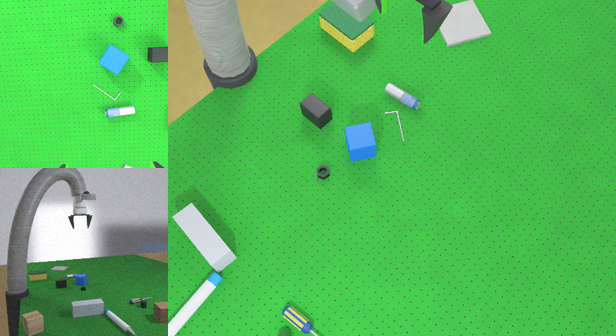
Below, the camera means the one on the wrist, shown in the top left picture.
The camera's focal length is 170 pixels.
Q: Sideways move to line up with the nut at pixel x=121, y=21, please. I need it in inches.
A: 1.8 in right
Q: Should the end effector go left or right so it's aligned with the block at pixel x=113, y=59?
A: right
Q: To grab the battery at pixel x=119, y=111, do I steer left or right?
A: right
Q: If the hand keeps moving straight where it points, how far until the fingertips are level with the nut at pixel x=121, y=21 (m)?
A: 0.246 m
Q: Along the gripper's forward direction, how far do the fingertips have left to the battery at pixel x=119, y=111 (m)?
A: 0.236 m
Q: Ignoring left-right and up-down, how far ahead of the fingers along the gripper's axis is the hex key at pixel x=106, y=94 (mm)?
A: 252 mm
